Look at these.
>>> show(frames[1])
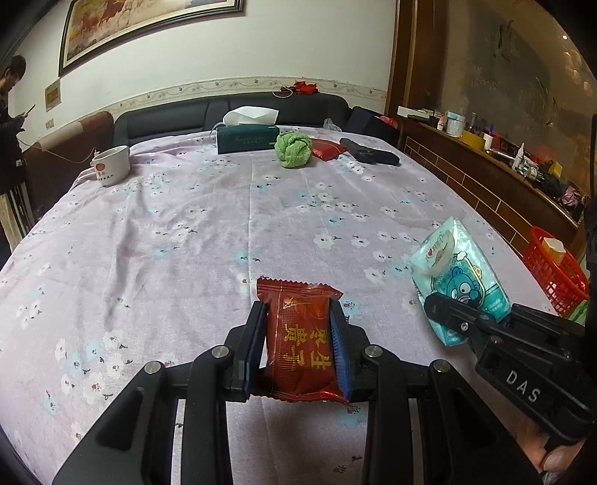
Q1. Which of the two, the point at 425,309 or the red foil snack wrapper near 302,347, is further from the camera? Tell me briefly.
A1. The point at 425,309 is more distant.

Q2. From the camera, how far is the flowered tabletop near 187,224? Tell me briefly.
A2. Looks like 251 millimeters.

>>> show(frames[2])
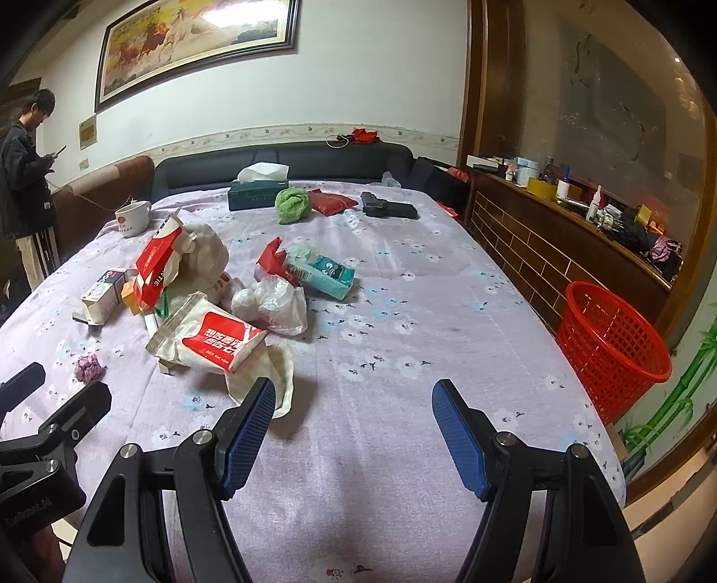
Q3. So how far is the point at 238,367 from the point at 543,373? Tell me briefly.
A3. That's roughly 264 millimeters.

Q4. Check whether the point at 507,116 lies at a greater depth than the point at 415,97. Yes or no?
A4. No

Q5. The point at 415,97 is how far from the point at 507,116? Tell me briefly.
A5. Approximately 681 millimeters.

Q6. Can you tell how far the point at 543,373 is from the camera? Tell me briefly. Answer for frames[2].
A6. Close to 216 millimeters.

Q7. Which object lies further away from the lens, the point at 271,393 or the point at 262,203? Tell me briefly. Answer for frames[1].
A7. Probably the point at 262,203.

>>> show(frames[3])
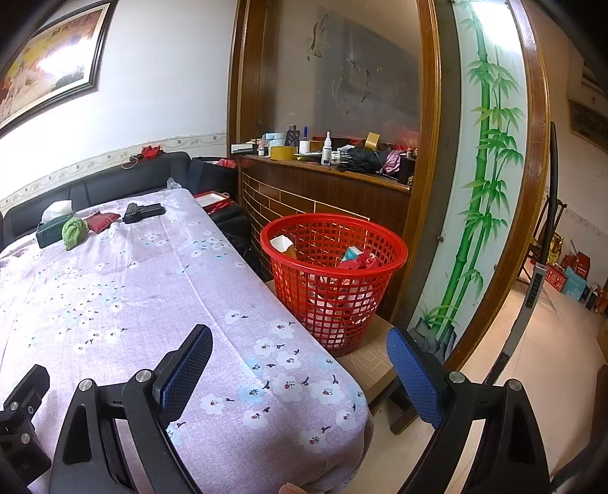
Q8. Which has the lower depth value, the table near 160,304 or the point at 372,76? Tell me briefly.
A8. The nearer one is the table near 160,304.

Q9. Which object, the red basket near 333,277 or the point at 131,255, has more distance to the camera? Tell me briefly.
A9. The point at 131,255 is the farther one.

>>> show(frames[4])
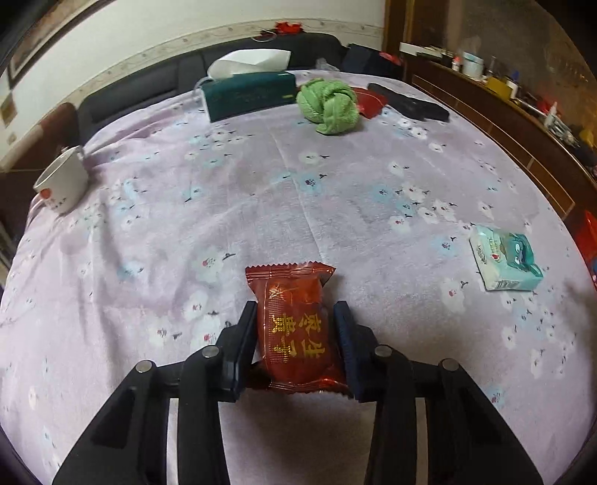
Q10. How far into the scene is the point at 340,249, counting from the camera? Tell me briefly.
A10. Depth: 155 millimeters.

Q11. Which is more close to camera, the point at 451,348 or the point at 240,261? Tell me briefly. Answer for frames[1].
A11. That would be the point at 451,348.

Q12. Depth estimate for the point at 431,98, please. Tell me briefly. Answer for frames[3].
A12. That's 349 millimeters.

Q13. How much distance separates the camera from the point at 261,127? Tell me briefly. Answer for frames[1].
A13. It's about 467 millimeters away.

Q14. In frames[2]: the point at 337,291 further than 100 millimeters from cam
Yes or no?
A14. Yes

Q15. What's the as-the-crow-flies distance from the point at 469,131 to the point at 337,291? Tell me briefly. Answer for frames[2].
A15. Close to 1572 millimeters.

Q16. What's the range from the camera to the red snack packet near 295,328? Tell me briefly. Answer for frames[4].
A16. About 93 millimeters.

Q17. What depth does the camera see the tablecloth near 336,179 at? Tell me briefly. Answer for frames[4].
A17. Its depth is about 199 millimeters.

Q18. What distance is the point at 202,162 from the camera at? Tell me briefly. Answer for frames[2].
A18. I'd say 1418 millimeters.

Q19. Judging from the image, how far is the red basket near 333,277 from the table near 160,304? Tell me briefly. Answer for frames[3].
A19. Around 203 millimeters.

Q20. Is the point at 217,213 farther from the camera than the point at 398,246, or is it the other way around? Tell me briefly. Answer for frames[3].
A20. The point at 217,213 sits farther back.

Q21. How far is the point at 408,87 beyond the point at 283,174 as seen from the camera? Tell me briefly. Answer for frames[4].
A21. Depth difference is 236 millimeters.

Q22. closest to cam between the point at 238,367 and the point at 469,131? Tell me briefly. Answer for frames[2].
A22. That's the point at 238,367.

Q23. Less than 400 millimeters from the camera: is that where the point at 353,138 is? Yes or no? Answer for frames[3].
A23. No

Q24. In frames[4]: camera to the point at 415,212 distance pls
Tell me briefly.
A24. About 176 millimeters from the camera.

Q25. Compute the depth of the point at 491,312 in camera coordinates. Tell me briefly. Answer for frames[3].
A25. It's roughly 362 millimeters from the lens.

